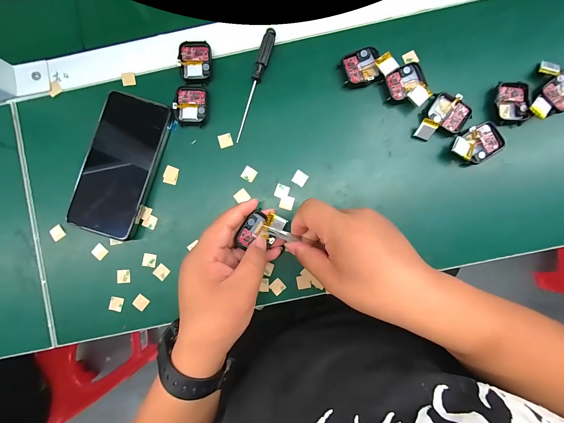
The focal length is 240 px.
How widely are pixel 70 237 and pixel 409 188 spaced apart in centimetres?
40.7

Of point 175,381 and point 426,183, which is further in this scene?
point 426,183

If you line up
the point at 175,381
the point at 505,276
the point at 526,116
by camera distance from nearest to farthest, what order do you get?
1. the point at 175,381
2. the point at 526,116
3. the point at 505,276

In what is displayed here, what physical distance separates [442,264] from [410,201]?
79 mm

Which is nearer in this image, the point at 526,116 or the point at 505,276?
the point at 526,116

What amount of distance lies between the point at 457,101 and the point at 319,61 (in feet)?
0.528

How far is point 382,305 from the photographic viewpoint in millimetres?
185

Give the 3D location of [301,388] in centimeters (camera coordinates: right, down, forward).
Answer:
(1.8, 16.4, 22.3)

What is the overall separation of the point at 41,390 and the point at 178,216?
2.057 ft

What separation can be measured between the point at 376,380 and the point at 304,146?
9.62 inches

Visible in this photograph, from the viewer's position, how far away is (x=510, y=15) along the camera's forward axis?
0.984ft

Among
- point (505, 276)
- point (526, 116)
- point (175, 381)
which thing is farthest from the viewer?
point (505, 276)

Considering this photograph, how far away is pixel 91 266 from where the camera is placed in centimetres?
28.9

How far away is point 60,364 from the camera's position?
0.616 meters

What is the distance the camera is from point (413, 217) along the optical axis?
0.918 feet

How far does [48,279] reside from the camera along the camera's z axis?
0.288 meters

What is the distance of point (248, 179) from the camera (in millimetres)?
282

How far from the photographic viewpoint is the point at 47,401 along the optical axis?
0.551 meters

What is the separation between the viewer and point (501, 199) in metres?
0.280

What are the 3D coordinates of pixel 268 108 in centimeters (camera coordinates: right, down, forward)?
(-1.6, -12.2, 28.3)

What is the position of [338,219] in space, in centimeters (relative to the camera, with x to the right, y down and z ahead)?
(4.5, 0.7, 19.3)

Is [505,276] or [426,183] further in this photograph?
[505,276]

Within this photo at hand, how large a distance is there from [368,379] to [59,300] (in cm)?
35.8
